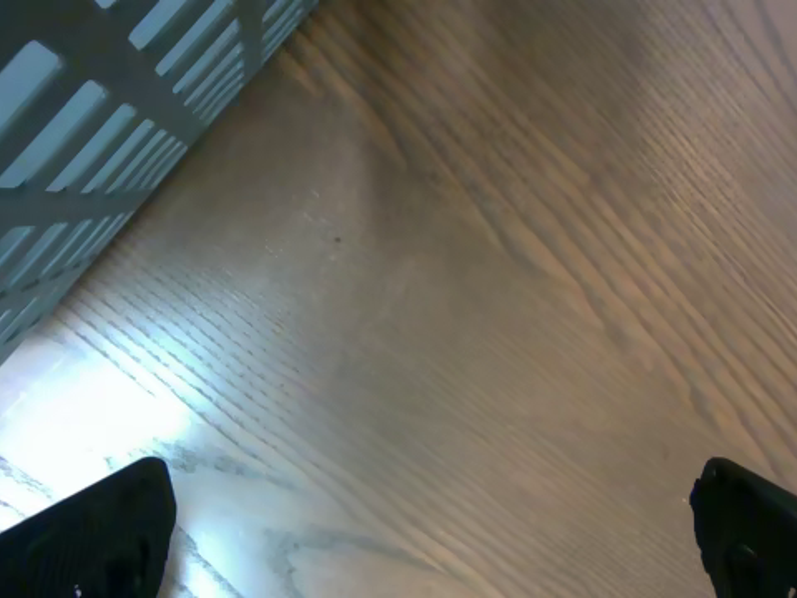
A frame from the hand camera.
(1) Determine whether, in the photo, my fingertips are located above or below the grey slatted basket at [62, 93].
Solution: Below.
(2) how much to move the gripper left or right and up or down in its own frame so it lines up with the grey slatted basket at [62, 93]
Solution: 7.5 cm left, 6.2 cm up.
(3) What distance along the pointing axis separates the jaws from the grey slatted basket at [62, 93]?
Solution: ~4.7 cm.
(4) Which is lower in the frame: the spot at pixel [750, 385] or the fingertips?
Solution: The fingertips.
